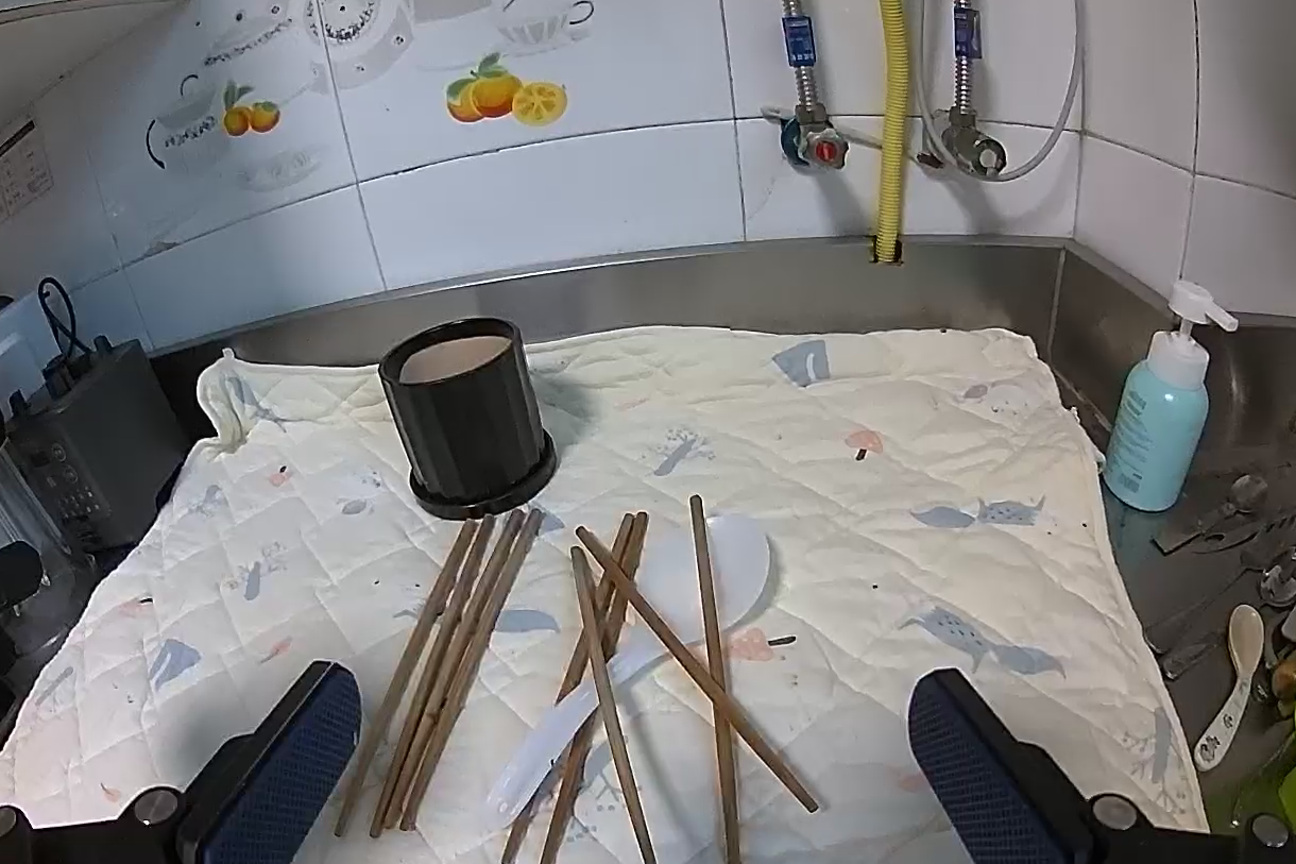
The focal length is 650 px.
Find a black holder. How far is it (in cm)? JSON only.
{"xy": [459, 389], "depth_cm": 40.4}
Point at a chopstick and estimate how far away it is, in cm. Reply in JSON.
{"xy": [719, 696], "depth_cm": 29.0}
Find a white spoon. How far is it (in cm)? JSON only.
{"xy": [666, 576], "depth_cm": 38.5}
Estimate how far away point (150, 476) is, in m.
0.518
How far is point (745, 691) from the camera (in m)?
0.309
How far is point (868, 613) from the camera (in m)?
0.337
